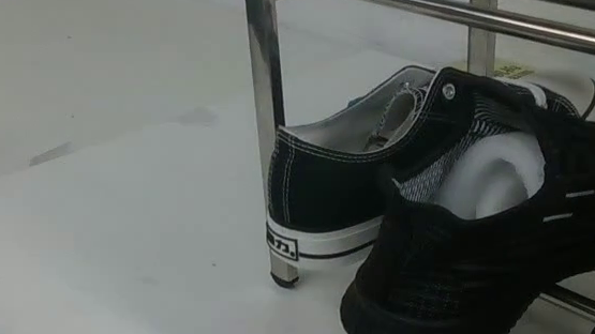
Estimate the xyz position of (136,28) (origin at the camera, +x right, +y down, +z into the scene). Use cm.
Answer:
(-19.8, -17.0, 120.9)

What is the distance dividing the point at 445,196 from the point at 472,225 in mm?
44

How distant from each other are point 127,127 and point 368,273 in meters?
0.47

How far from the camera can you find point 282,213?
1.903 ft

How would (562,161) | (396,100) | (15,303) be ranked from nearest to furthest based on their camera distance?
1. (562,161)
2. (396,100)
3. (15,303)

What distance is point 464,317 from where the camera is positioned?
0.50 metres

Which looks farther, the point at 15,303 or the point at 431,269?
the point at 15,303

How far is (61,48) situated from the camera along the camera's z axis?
3.805 ft

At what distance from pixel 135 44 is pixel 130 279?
531 mm

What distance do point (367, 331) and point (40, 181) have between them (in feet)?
1.38

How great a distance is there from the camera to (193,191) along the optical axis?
80.4 cm

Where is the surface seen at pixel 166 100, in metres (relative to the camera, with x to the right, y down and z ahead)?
(-0.133, -0.068, 0.990)

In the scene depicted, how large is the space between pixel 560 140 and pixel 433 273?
89mm

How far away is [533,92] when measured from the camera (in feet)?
1.68

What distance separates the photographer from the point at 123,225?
75.7 cm

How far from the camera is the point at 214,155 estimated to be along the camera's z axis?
2.826 feet

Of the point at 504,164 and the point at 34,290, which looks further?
the point at 34,290

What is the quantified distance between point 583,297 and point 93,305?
320 mm

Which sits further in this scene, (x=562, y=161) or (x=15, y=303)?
(x=15, y=303)

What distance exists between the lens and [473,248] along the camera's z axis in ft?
1.58

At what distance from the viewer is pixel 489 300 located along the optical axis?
495 millimetres

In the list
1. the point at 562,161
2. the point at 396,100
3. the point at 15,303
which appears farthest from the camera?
the point at 15,303

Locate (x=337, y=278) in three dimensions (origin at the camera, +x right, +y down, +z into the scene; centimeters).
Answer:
(2.8, 7.8, 67.0)
